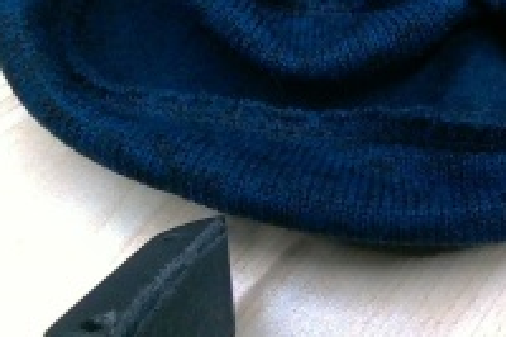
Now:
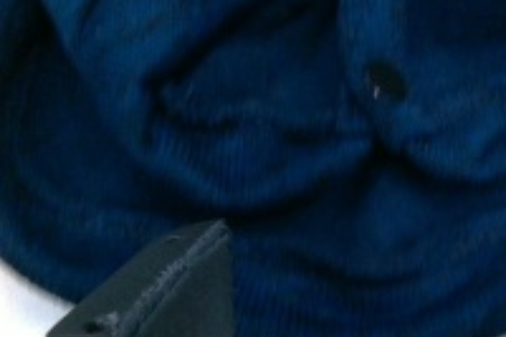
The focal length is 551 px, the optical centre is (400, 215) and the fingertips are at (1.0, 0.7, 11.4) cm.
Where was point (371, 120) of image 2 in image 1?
out of view
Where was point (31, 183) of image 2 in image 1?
[82, 68]
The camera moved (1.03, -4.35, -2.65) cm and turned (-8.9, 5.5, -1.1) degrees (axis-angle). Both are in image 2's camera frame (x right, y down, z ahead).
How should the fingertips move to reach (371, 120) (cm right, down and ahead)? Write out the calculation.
Same point in image 1: out of view, so can't triangulate
Depth: about 12.9 cm
Right of the camera = (x - centre x) * depth / focal length = (371 - 400) * 12.9 / 551 = -0.7 cm
Down from the camera = (y - centre y) * depth / focal length = (120 - 215) * 12.9 / 551 = -2.2 cm
From the fingertips = (right, down, depth) - fingertips = (-0.7, -2.2, 12.9) - (1.0, 0.7, 11.4) = (-1.7, -2.9, 1.5) cm
Between the fingers? no
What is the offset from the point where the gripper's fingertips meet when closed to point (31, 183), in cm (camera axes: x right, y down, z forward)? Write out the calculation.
Same point in image 1: (82, 68)
Lens distortion: small
Without the rotation = (82, 68) rotated by (8.9, -5.5, 1.1) degrees = (-11, -50)
Parallax in y = -50 - 183 = -233 px
Pixels from centre = -50 - 215 = -265 px
Depth = (focal length * move down - pixels from centre * move ahead) / parallax = (551 * (-4.35) - (-265) * (-2.65)) / (-233) = (-2396.85 - 702.25) / (-233) = -3099.1 / (-233) = 13.3 cm
Right of the camera = (x - centre x) * depth / focal length = (31 - 400) * 13.3 / 551 = -8.9 cm
Down from the camera = (y - centre y) * depth / focal length = (183 - 215) * 13.3 / 551 = -0.8 cm
From the fingertips = (right, down, depth) - fingertips = (-8.9, -0.8, 13.3) - (1.0, 0.7, 11.4) = (-9.9, -1.5, 1.9) cm
Between the fingers? no
